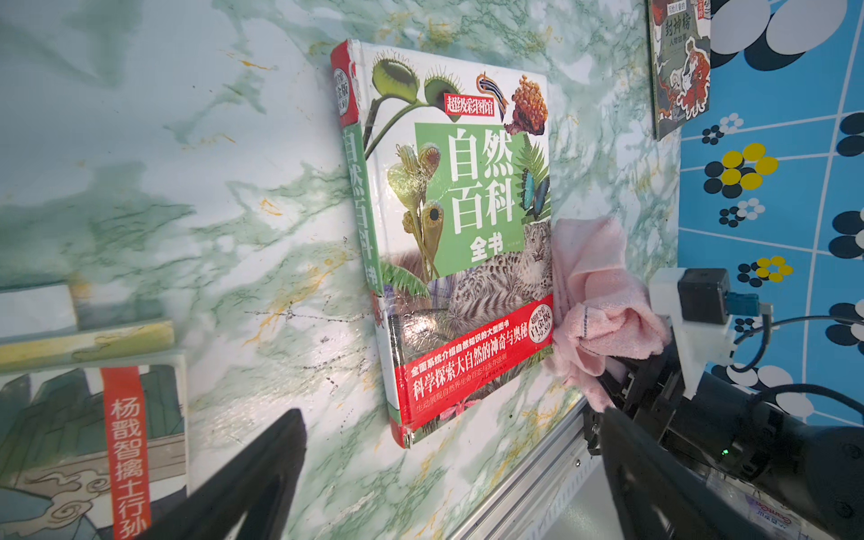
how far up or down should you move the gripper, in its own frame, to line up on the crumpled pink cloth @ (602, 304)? down by 6.8 cm
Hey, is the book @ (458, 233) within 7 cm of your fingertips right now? no
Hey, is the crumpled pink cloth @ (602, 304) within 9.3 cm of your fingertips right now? no
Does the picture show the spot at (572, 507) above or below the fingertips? below
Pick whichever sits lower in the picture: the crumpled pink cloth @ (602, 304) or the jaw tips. the jaw tips
